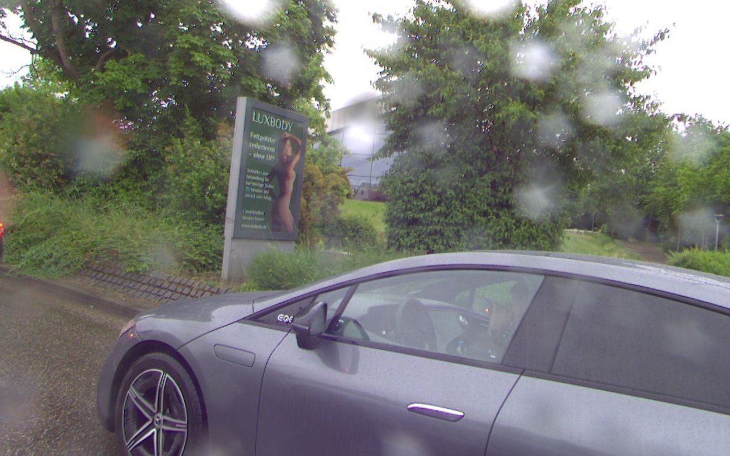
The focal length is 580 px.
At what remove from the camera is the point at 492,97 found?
7.15m

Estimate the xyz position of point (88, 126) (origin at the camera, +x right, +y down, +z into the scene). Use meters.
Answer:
(-5.24, -1.86, 11.14)

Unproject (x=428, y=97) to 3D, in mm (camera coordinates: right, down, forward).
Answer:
(844, -1653, 7501)

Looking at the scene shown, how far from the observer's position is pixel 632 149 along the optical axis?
704 centimetres

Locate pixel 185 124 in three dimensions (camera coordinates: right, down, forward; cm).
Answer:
(-342, -190, 1108)

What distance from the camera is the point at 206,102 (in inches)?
505

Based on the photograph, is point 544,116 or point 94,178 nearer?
point 544,116

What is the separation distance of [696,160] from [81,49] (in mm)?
42320

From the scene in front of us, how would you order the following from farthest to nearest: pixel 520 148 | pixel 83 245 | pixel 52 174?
pixel 52 174
pixel 83 245
pixel 520 148

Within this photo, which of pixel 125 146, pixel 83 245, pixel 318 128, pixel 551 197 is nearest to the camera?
pixel 551 197

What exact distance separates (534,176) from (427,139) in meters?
1.49

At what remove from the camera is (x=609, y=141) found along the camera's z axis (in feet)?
23.5

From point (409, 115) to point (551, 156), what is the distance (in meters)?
1.95

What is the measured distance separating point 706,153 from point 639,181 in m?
40.7

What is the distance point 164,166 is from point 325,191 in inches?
126

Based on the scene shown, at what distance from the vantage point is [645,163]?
722cm

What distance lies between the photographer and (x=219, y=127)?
10.9 meters

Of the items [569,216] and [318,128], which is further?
[318,128]

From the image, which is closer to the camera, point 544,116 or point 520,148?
point 544,116

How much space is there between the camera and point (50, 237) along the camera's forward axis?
32.1 ft

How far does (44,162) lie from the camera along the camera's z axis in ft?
38.3

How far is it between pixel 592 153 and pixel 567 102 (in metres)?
1.16

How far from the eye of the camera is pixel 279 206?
29.2ft
